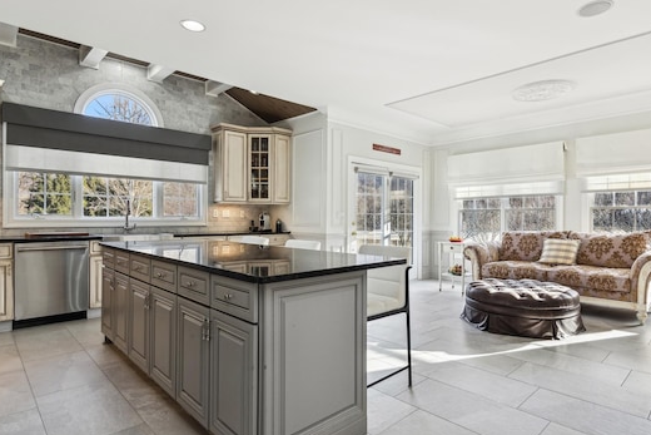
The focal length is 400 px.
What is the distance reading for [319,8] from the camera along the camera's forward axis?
2.96 metres

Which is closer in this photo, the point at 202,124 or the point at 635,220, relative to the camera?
the point at 635,220

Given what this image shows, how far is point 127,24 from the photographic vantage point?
10.9 ft

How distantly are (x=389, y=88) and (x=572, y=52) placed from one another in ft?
6.34

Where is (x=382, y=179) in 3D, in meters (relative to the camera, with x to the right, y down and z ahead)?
(0.96, -0.63, 6.50)

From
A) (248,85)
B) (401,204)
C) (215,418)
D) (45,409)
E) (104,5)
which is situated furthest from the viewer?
(401,204)

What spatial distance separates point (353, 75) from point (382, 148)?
2.16m

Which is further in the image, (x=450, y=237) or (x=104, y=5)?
(x=450, y=237)

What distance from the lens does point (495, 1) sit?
2787mm

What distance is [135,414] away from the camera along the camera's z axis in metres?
2.33

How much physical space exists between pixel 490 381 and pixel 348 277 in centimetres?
146

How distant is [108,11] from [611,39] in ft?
13.7

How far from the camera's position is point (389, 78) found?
4.38m

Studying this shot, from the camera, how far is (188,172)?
223 inches

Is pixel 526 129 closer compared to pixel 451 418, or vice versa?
pixel 451 418

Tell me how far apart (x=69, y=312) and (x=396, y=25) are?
173 inches

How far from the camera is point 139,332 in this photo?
272 centimetres

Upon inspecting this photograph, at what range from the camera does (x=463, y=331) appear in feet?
12.4

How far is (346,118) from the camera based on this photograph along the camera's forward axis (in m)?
5.83

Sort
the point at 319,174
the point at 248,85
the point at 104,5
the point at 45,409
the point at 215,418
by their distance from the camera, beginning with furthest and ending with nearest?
the point at 319,174
the point at 248,85
the point at 104,5
the point at 45,409
the point at 215,418

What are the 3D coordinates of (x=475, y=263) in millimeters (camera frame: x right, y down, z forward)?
(2031, 624, 5250)

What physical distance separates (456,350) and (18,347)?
3.73 metres

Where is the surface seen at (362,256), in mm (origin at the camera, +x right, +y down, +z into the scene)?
(229, 234, 2396)
